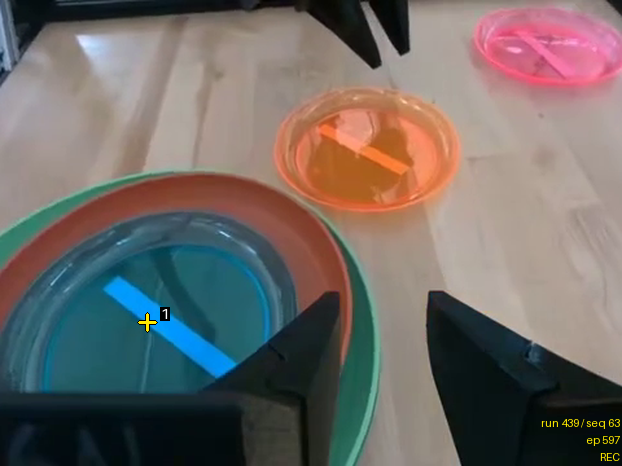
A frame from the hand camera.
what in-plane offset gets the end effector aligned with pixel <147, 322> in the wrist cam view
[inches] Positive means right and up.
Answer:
-4.8, -2.9
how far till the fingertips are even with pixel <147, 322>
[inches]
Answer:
4.3
